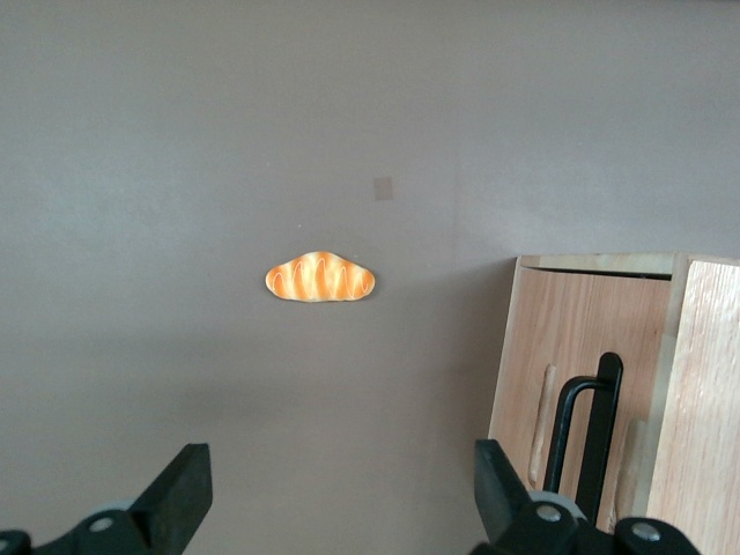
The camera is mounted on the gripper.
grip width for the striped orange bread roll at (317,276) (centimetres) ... 6
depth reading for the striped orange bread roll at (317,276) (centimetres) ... 55
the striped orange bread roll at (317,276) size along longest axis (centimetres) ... 13
